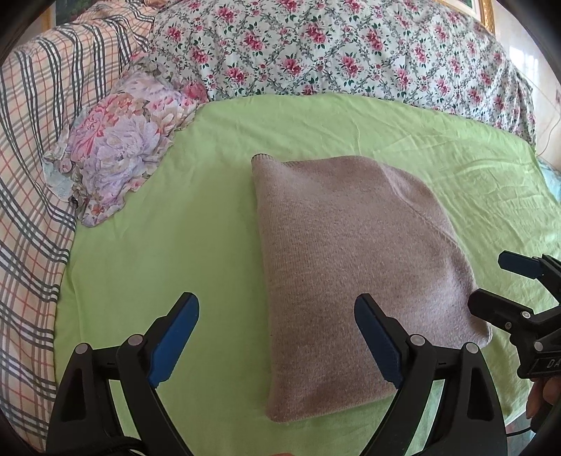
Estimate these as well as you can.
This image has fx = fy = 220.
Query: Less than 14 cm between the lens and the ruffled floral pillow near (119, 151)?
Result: no
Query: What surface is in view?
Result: A bed with a green sheet.
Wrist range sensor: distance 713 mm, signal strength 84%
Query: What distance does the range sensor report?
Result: The range sensor reports 713 mm.
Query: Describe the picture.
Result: A brownish-grey cloth lies on a green sheet, with floral and checked fabrics around it and black gripper parts in the foreground.
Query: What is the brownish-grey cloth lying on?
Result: The brownish-grey cloth is lying on the green sheet.
